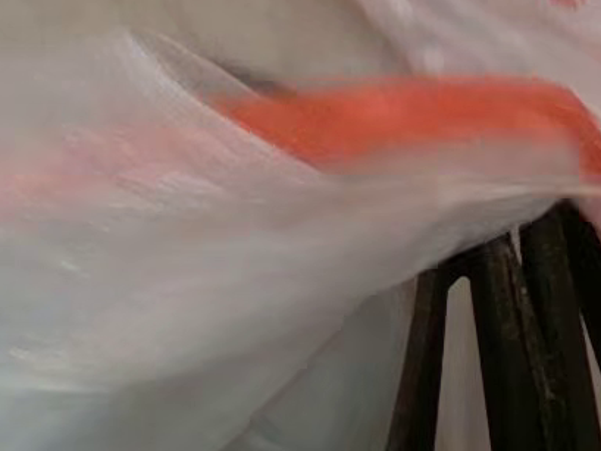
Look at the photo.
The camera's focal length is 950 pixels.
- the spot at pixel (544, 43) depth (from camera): 29.0 centimetres.
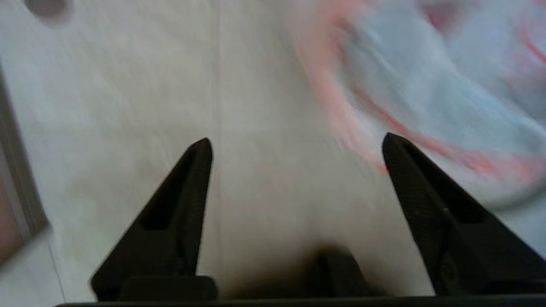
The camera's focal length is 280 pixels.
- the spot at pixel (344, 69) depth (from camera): 43.3 centimetres.
